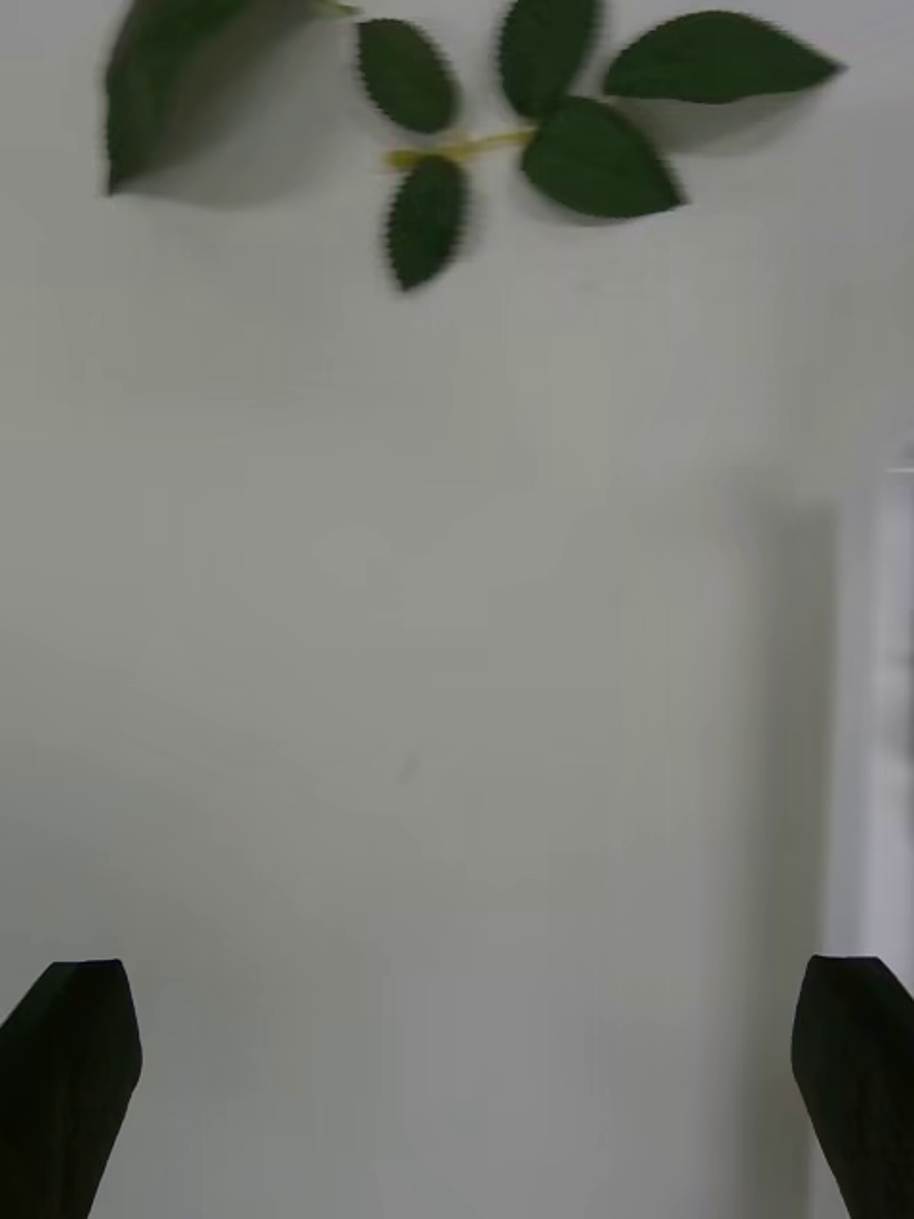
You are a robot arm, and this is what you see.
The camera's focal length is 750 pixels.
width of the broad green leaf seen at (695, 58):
2.8 centimeters
